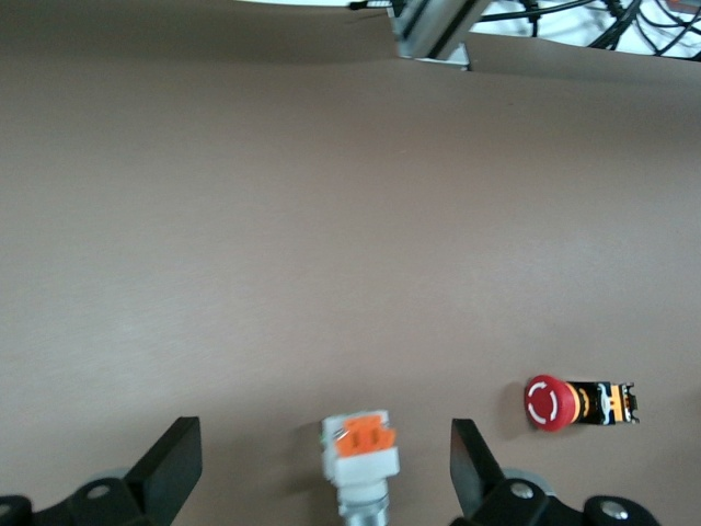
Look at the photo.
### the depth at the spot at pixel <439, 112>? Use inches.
14.1in

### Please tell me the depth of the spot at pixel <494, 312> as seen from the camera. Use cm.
32.8cm

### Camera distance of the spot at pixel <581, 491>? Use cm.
31.6cm

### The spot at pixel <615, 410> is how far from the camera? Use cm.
29.6cm

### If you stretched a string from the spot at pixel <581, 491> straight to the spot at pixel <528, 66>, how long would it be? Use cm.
37.8cm

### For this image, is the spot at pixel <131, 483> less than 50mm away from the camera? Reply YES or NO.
NO

